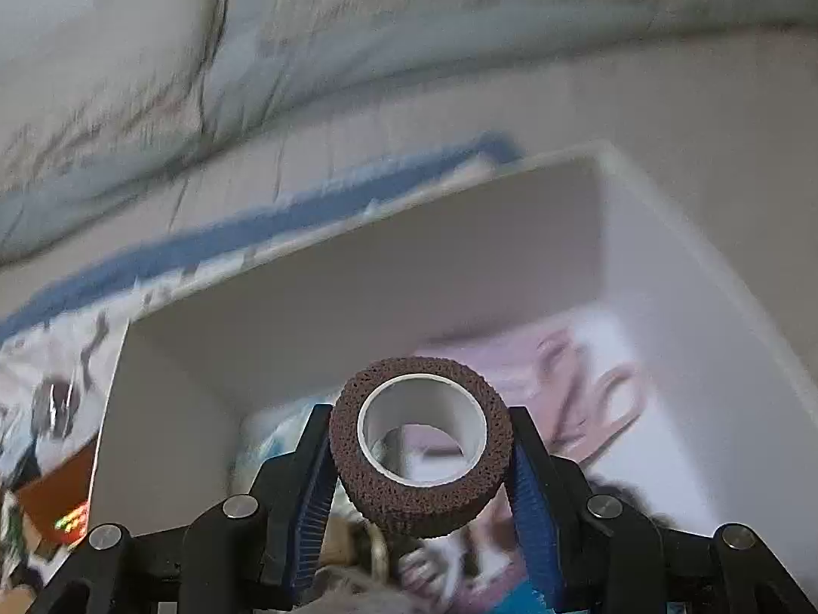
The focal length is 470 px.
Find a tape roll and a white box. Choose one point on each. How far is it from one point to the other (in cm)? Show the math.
Tape roll: pixel (398, 392), depth ≈ 11.4 cm
White box: pixel (570, 235), depth ≈ 23.8 cm
Offset across the image ≈ 10.2 cm
Depth offset = 23.8 - 11.4 = 12.4 cm
Straight-line distance = sqrt(offset across the image^2 + depth offset^2) = sqrt(10.2^2 + 12.4^2) = 16.1 cm
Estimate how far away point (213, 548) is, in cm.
6.4
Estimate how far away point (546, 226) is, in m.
0.232
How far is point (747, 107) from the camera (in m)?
0.411
